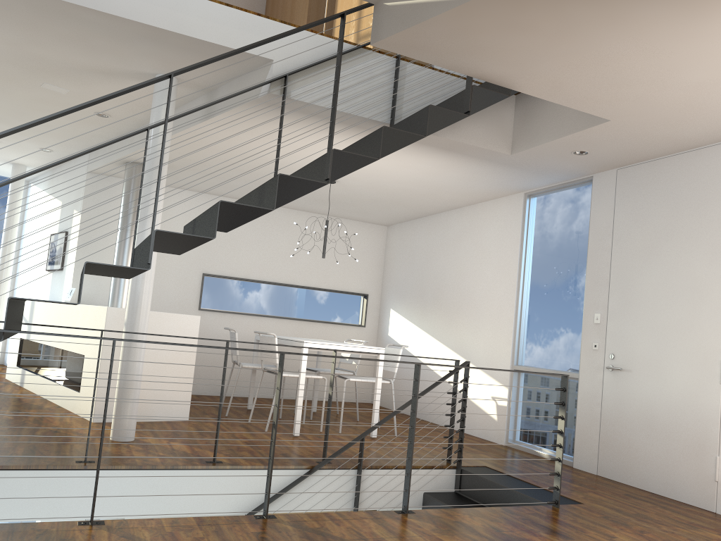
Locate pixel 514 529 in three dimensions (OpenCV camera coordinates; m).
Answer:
(0.70, 1.11, 2.86)

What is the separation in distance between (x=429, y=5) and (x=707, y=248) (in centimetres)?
234

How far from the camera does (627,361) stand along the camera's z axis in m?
4.25

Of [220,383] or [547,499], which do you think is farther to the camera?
[220,383]

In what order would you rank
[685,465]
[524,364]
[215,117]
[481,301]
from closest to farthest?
[685,465], [215,117], [524,364], [481,301]

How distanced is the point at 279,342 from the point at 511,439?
7.04ft

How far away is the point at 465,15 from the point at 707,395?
2626mm

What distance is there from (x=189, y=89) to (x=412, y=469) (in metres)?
3.01

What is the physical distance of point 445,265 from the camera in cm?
649

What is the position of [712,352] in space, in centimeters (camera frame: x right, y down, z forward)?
(209, 39, 370)

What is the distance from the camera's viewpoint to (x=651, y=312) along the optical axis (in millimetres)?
4118

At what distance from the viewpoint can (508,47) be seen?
9.47ft

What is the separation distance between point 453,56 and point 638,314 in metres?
2.27

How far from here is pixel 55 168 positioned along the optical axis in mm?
7307

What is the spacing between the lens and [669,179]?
13.5ft

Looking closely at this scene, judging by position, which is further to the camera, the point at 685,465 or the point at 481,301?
the point at 481,301

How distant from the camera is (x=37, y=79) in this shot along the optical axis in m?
4.47

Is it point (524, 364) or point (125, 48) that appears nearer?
point (125, 48)

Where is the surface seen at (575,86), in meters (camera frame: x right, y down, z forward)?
(1.11, -1.04, 3.23)

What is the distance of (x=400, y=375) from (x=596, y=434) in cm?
292

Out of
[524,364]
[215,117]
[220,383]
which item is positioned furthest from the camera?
[220,383]

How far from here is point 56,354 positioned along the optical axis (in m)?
5.42

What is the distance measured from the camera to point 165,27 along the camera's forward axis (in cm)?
349
